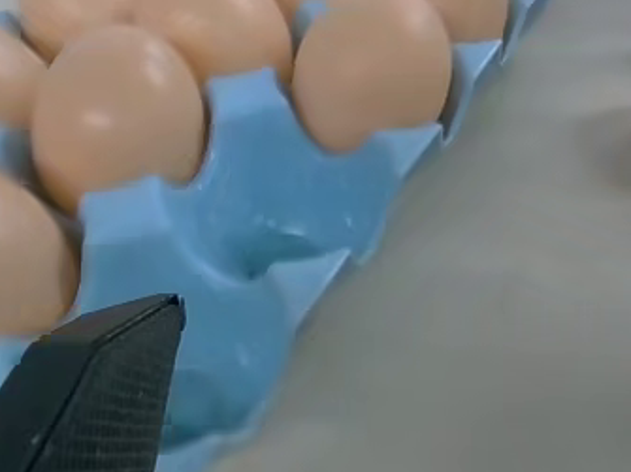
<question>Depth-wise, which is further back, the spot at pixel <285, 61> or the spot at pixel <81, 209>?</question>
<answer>The spot at pixel <285, 61></answer>
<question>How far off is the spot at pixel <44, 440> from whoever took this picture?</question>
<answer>64 millimeters</answer>
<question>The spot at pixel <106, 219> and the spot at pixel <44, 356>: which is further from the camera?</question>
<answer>The spot at pixel <106, 219></answer>
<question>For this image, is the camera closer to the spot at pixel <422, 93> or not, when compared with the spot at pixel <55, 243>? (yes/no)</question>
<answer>No</answer>
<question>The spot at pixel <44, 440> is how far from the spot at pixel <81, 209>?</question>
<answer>102 millimeters</answer>
